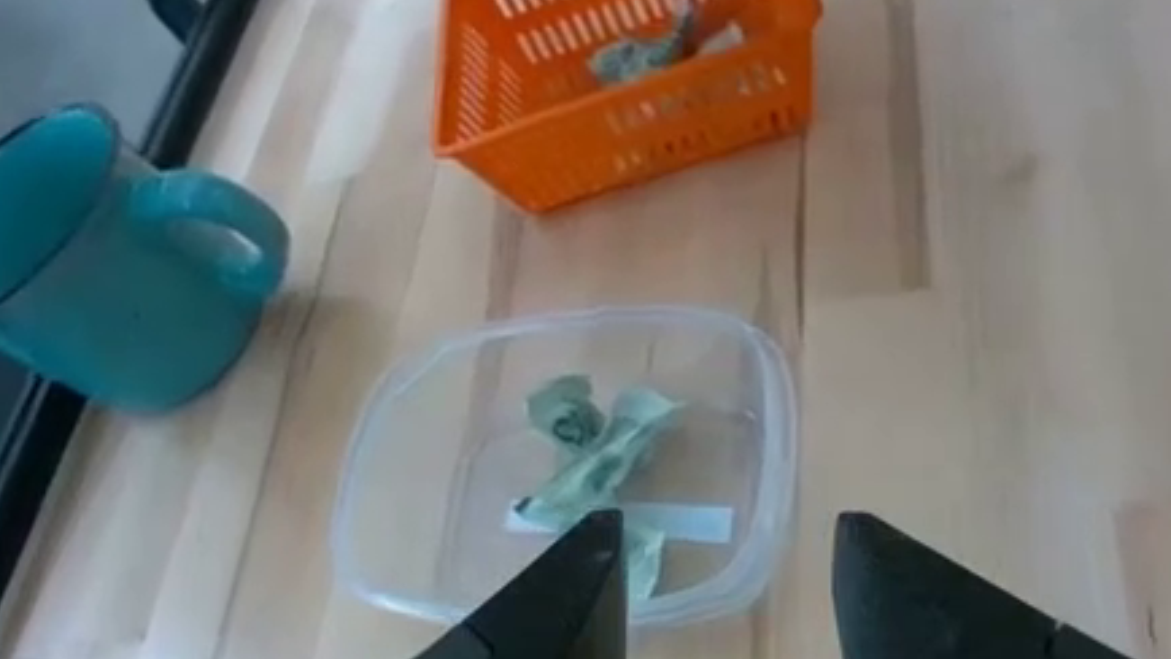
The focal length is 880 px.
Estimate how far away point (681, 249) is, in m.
0.339
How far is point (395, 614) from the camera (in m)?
0.310
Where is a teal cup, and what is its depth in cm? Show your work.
Position in the image: (95, 263)
Opposite edges: (39, 371), (150, 167)
Size in the image = √((150 - 39)² + (371 - 167)²) = 232 px
Actual size ≈ 9.6 cm
Depth = focal length × actual size / size in the image = 880 × 9.6 / 232 = 36.4 cm
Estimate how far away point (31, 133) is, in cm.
37.6
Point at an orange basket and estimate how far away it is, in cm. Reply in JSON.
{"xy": [557, 136], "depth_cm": 32.7}
